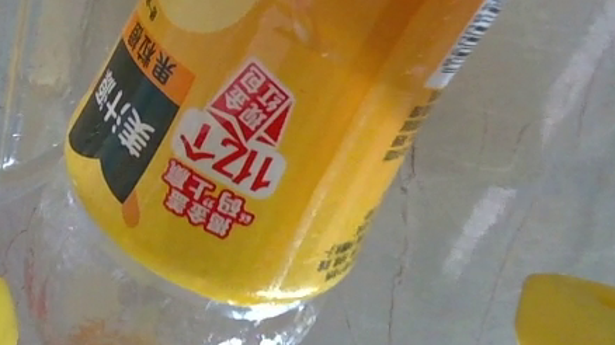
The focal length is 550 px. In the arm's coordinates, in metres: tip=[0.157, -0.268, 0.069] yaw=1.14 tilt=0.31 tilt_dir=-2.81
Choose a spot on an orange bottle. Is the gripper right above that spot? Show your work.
Orange bottle: pixel (340, 39)
Spot straight below the gripper: (264, 305)
Error right in the picture ≈ 0.012 m
Error up in the picture ≈ 0.046 m
Picture right, in the arm's axes = (cos(yaw), sin(yaw)) = (cos(1.14), sin(1.14)) = (0.418, 0.909)
Picture up, in the arm's axes = (-sin(yaw), cos(yaw)) = (-0.909, 0.418)
Move = error right × picture right + error up × picture up = 0.012 × (0.418, 0.909) + 0.046 × (-0.909, 0.418) = (-0.037, 0.030) m
New position = tip + move = (0.157, -0.268) + (-0.037, 0.030) = (0.120, -0.238) m
Length of the move = √((-0.037)² + 0.030²) = 0.048 m
Lined up (within 0.02 m)? 0.048 ≥ 0.02, so no
